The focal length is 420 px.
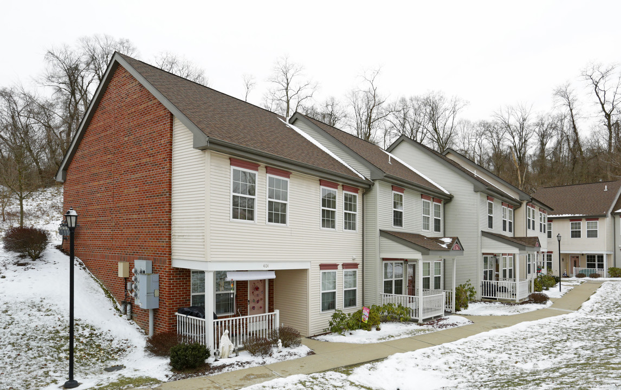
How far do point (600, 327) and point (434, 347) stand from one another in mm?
7697

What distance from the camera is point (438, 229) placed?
2284 centimetres

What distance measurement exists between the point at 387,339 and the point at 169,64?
123 ft

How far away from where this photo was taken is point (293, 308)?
48.6 feet

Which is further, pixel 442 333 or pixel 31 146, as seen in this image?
pixel 31 146

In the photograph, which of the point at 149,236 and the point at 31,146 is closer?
the point at 149,236

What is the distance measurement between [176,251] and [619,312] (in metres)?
19.4

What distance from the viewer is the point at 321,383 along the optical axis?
30.4ft

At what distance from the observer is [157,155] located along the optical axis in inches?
497

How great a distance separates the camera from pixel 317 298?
14.9m

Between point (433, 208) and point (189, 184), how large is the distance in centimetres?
1468

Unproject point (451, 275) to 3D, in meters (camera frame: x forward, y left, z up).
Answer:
(22.55, -7.58, -4.34)

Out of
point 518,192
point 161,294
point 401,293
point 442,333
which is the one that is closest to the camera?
point 161,294

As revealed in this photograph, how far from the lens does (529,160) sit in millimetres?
57281

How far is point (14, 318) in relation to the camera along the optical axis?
11758 millimetres

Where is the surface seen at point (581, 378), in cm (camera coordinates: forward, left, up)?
(844, -546, -370)

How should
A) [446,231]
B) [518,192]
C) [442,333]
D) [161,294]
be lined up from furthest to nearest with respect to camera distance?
[518,192] > [446,231] > [442,333] > [161,294]

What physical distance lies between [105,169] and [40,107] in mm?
24506

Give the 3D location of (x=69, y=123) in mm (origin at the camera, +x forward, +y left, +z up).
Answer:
(35156, 20285, 6033)

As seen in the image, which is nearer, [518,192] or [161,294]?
[161,294]

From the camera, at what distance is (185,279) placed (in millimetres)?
12328

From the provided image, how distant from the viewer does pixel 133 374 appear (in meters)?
9.84

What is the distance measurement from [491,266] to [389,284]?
10.2m
